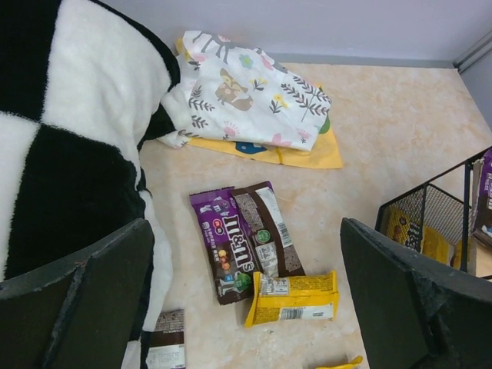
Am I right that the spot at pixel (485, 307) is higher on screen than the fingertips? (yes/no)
no

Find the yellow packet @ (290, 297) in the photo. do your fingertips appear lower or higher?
higher

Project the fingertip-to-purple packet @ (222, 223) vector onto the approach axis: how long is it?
about 6 inches

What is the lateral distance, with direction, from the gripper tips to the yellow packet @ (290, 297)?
2 inches to the right

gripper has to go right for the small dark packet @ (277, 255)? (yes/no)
yes

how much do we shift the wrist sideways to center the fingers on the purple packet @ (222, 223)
1 inch to the left

